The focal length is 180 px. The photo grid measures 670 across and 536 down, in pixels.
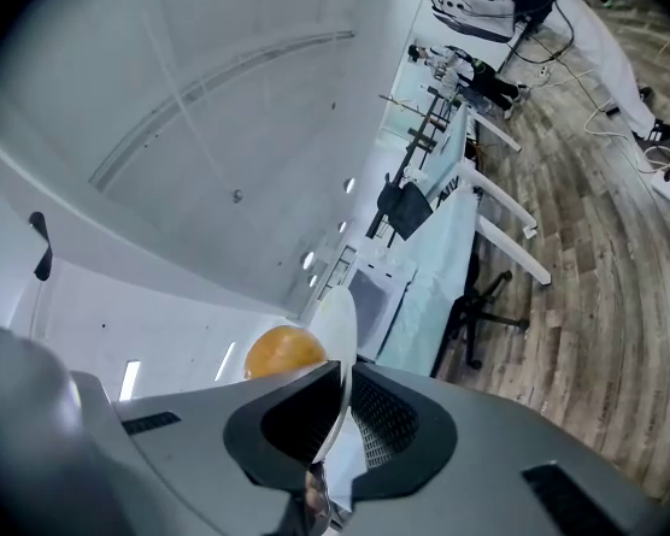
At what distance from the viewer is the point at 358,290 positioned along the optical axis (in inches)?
28.76

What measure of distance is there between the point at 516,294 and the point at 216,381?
6.233m

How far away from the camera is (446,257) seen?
54.9cm

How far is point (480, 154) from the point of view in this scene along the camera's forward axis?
1.938m

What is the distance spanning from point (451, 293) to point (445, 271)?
0.242 feet

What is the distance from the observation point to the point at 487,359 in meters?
0.830

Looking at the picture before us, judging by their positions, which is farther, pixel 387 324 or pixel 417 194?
pixel 417 194

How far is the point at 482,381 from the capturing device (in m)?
0.776

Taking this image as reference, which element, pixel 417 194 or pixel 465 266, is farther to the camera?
pixel 417 194

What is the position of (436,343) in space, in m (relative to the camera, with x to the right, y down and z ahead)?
(0.302, 0.228, 0.472)

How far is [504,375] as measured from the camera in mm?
657

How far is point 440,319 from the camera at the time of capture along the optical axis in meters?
0.494

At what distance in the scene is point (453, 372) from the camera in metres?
1.048

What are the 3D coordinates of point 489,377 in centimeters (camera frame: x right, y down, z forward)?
(88.5, 63.7, 74.2)

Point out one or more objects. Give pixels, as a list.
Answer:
- food (283, 352)

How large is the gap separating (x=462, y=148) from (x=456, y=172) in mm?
219

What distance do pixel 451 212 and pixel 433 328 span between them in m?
0.448
